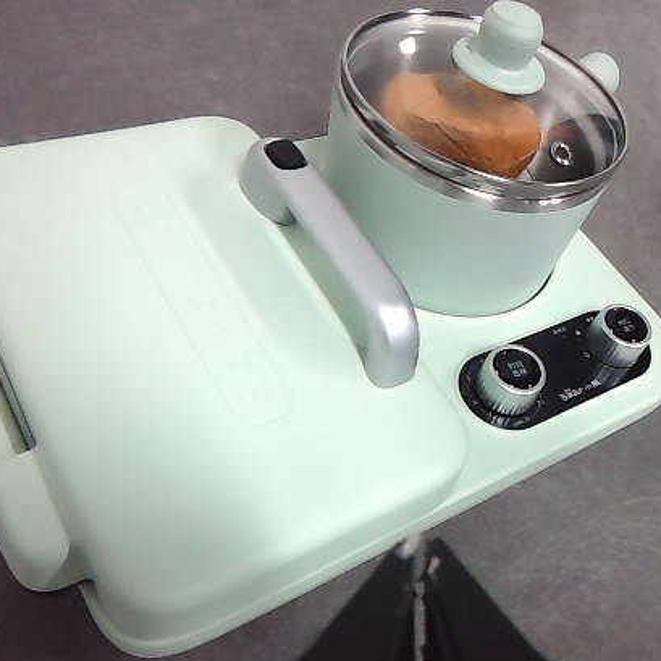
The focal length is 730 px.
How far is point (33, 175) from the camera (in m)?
0.36
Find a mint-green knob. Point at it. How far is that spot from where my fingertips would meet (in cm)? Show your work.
Where the fingertips would meet: at (425, 564), depth: about 12.3 cm
Mint-green knob: at (498, 57), depth: about 36.4 cm
Forward = object depth - fingertip depth = 36.4 - 12.3 = 24.1 cm
Right of the fingertips: about 3.8 cm
Down from the fingertips: about -19.3 cm
Straight-line distance = sqrt(forward^2 + right^2 + down^2) = sqrt(24.1^2 + 3.8^2 + (-19.3)^2) = 31.1 cm
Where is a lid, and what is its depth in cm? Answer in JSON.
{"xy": [469, 104], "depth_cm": 38.4}
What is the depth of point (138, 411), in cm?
30.1
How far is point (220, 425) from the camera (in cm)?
30.7
